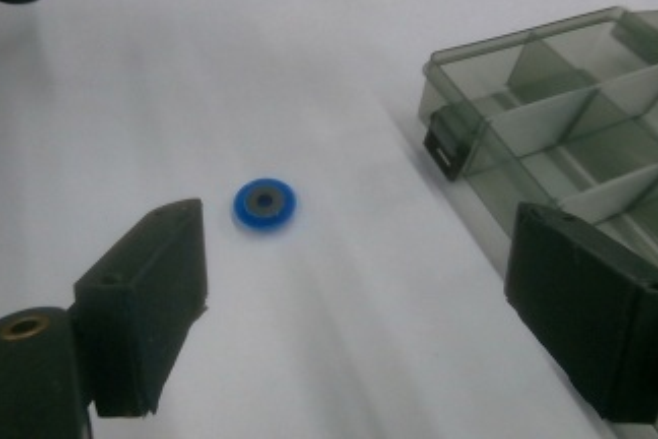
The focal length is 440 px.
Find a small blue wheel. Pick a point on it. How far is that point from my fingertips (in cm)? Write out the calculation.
Where the fingertips would meet: pixel (350, 221), depth ≈ 11.2 cm
Small blue wheel: pixel (265, 202), depth ≈ 21.0 cm
Ahead = object depth - fingertip depth = 21.0 - 11.2 = 9.8 cm
Right of the fingertips ≈ -3.3 cm
Down from the fingertips ≈ -0.3 cm
Total distance = sqrt(ahead^2 + right^2 + down^2) = sqrt(9.8^2 + (-3.3)^2 + (-0.3)^2) = 10.3 cm
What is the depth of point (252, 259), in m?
0.197
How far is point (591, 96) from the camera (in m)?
0.210
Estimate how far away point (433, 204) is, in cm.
21.7
